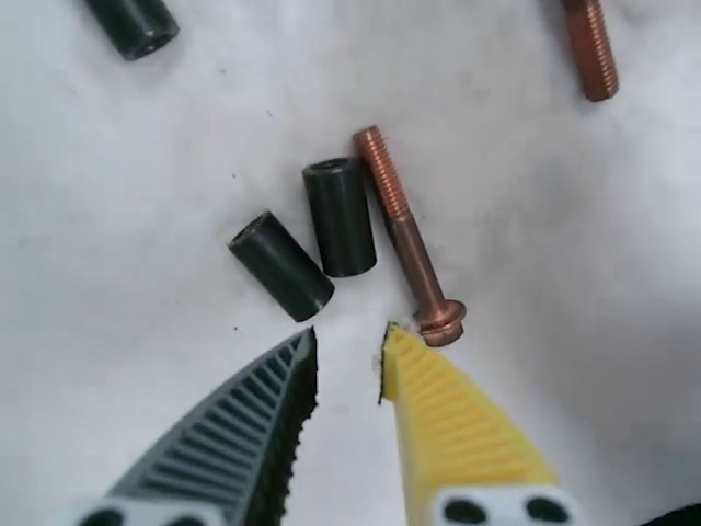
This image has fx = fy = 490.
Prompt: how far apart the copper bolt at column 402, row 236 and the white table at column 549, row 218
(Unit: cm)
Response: About 5.0 centimetres.

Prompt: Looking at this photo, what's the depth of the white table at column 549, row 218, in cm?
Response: 16.6 centimetres from the camera.

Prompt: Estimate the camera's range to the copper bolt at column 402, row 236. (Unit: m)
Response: Maybe 0.161 metres.

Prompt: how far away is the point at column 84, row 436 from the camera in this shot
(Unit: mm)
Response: Roughly 205 millimetres.

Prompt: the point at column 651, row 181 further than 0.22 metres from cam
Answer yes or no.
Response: No

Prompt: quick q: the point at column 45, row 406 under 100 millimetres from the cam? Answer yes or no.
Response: No

